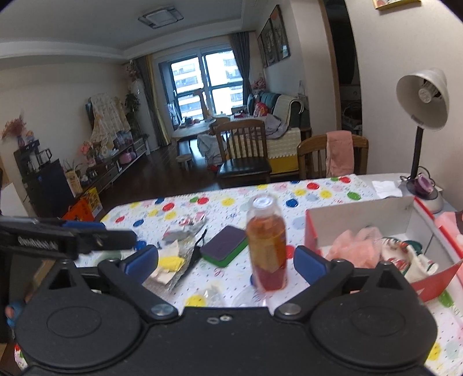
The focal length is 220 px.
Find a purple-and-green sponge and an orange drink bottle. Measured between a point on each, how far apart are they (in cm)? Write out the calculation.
Purple-and-green sponge: at (226, 246), depth ~ 45.9 cm
Orange drink bottle: at (267, 246), depth ~ 30.7 cm
Offset across the image ~ 7.0 cm
Depth offset = 45.9 - 30.7 = 15.2 cm
Distance = sqrt(offset across the image**2 + depth offset**2) = sqrt(7.0**2 + 15.2**2) = 16.7 cm
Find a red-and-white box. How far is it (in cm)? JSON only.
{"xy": [359, 217], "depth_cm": 38.2}
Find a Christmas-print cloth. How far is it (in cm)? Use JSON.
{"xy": [405, 254], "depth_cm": 24.1}
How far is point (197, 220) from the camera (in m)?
0.577
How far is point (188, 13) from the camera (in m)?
2.466
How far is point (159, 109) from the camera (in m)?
4.456
